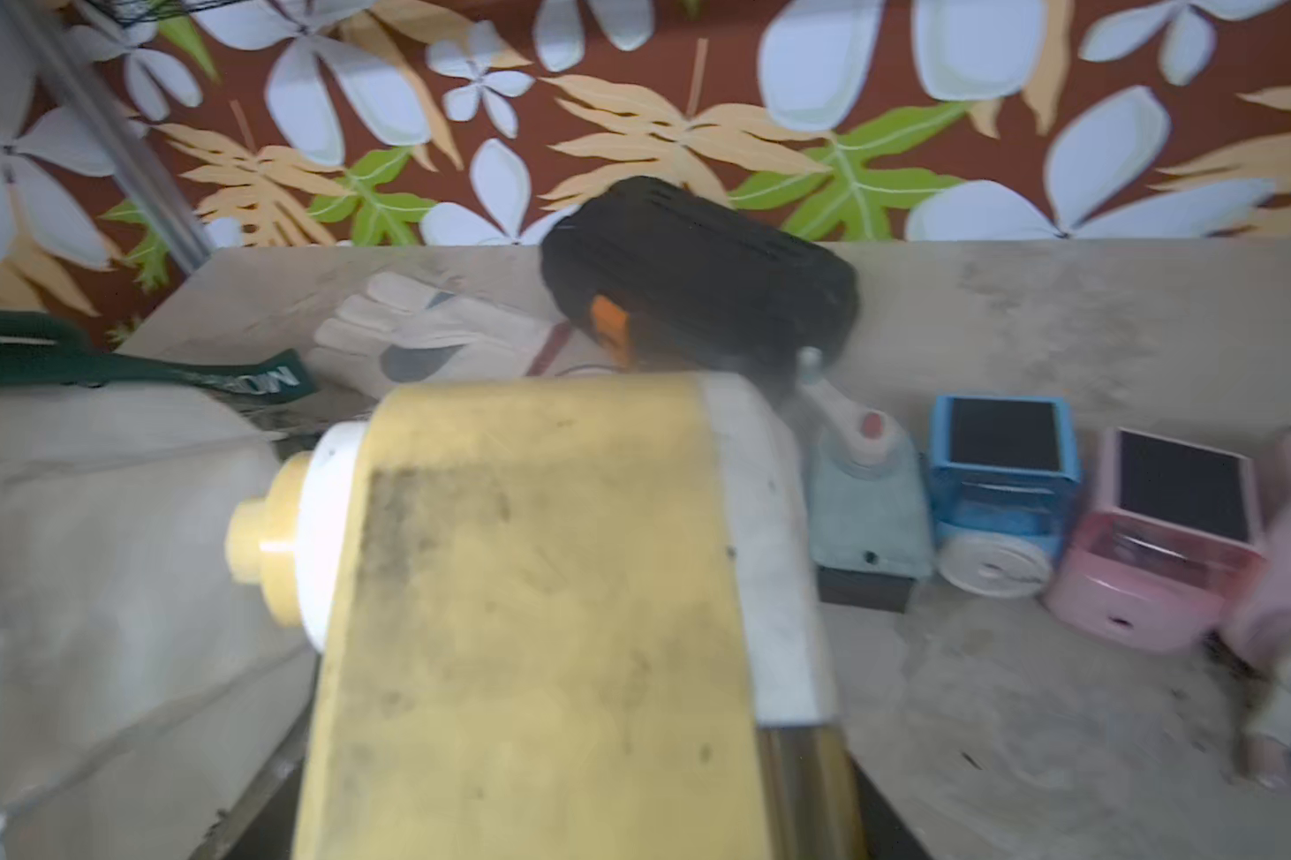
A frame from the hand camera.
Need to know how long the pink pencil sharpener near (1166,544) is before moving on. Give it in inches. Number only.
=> 3.6
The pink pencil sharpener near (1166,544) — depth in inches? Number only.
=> 9.7
